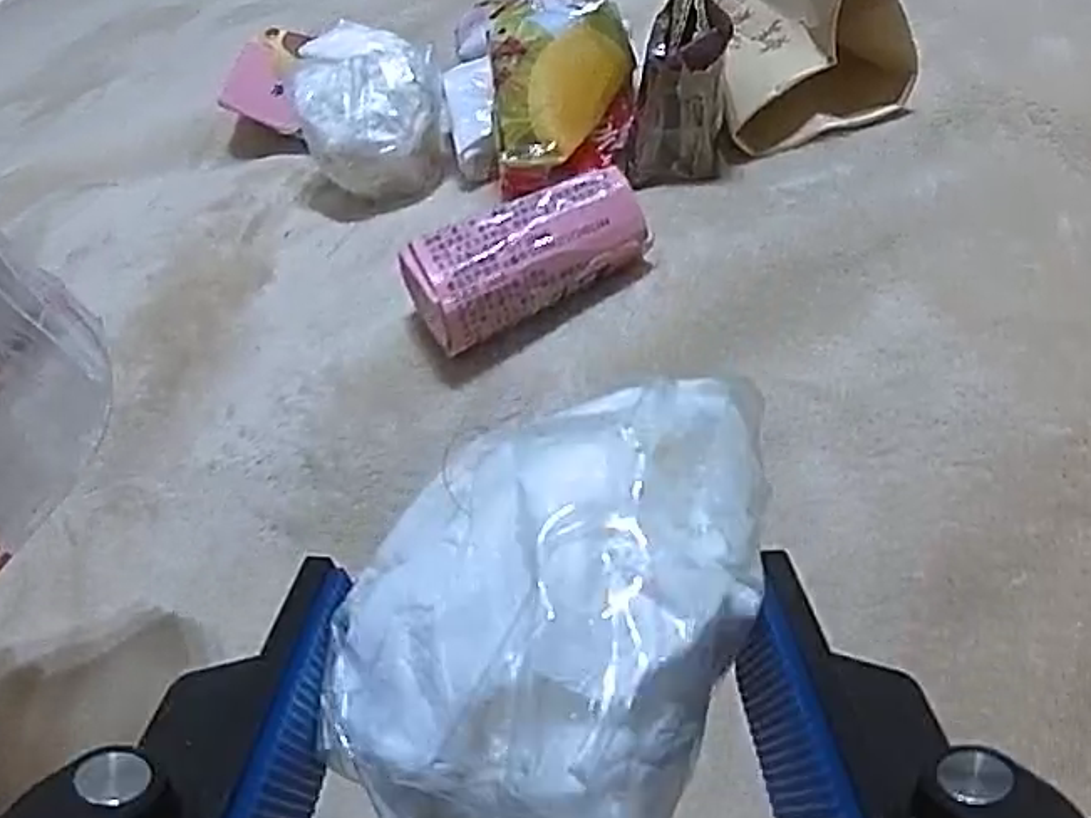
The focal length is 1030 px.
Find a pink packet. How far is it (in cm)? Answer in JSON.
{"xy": [525, 253], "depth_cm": 26.8}
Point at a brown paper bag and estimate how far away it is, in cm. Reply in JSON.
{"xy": [810, 36], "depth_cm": 33.5}
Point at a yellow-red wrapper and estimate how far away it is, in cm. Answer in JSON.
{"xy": [562, 86], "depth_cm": 32.6}
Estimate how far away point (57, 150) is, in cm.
42.0
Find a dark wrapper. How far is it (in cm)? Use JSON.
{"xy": [684, 77], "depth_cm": 30.6}
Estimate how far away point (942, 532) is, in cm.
21.3
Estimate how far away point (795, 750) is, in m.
0.086
